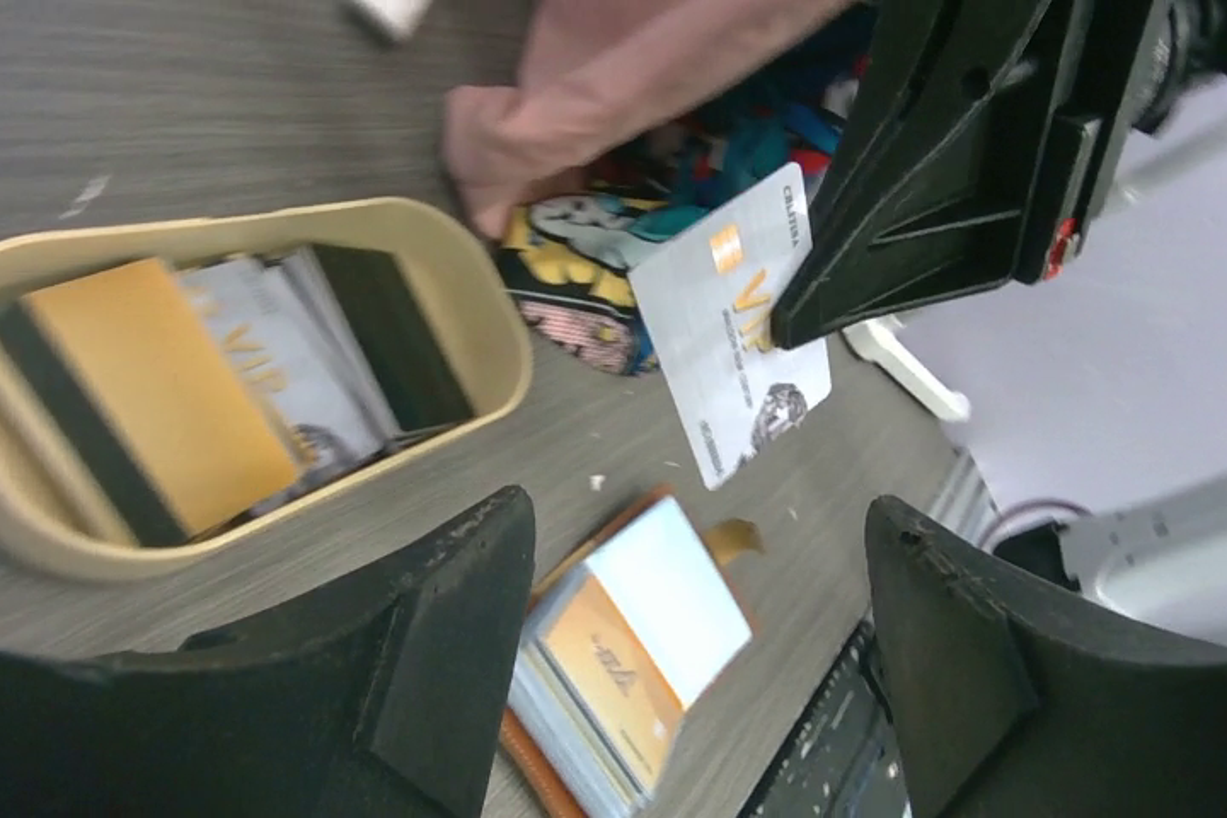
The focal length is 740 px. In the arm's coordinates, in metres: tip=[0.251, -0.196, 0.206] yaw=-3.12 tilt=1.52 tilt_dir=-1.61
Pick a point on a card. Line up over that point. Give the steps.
Card: pixel (747, 387)
Spot straight below the gripper: (299, 681)
Error right in the picture ≈ 0.035 m
Error up in the picture ≈ 0.056 m
Picture right, in the arm's axes = (cos(yaw), sin(yaw)) = (cos(-3.12), sin(-3.12)) = (-1.000, -0.022)
Picture up, in the arm's axes = (-sin(yaw), cos(yaw)) = (0.022, -1.000)
Move = error right * picture right + error up * picture up = 0.035 * (-1.000, -0.022) + 0.056 * (0.022, -1.000) = (-0.034, -0.057) m
Goal = tip + move = (0.251, -0.196) + (-0.034, -0.057) = (0.217, -0.253) m
Length of the move = sqrt((-0.034)^2 + (-0.057)^2) = 0.066 m
Lined up before the move (within 0.02 m)? 0.066 >= 0.02, so no
